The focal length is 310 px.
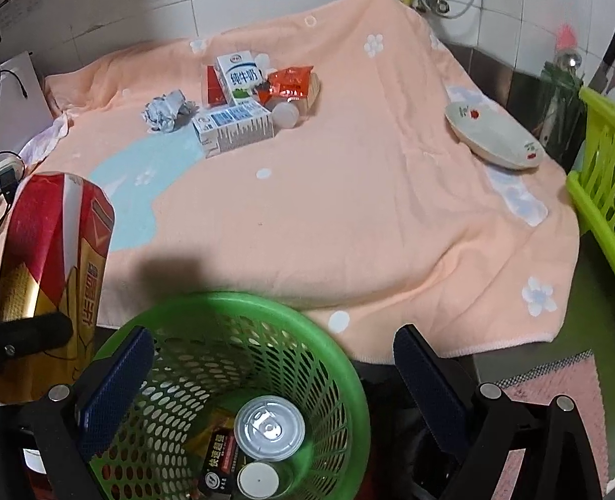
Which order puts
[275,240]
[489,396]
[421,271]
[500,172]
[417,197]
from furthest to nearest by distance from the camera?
1. [500,172]
2. [417,197]
3. [275,240]
4. [421,271]
5. [489,396]

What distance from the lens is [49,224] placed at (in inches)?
4.79

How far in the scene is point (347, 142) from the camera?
0.416 m

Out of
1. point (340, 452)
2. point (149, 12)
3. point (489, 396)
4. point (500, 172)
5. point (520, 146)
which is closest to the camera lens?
point (489, 396)

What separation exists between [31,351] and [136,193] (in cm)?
30.8

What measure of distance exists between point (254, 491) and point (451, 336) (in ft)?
0.965

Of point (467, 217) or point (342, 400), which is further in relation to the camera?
point (467, 217)

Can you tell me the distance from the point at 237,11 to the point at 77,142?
17.35 inches

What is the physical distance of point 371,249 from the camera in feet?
0.939

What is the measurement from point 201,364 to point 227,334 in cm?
8.0

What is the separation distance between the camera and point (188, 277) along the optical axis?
28.0 cm

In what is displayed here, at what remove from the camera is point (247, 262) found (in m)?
0.284

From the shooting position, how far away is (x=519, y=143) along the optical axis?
1.391 ft

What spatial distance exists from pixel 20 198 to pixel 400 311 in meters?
0.319

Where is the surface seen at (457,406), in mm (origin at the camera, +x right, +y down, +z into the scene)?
(42, 42, 69)

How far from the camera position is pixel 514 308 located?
0.745 ft

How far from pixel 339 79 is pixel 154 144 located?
35.0 centimetres

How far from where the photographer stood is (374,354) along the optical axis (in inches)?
11.40

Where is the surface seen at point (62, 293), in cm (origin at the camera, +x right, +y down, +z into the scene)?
(-12.5, 2.3, 12.2)

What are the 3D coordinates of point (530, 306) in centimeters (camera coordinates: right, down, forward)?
(20.4, 5.1, 22.4)

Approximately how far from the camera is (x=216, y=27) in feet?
1.717

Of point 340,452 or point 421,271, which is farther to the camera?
point 421,271

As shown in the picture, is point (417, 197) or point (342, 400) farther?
point (417, 197)
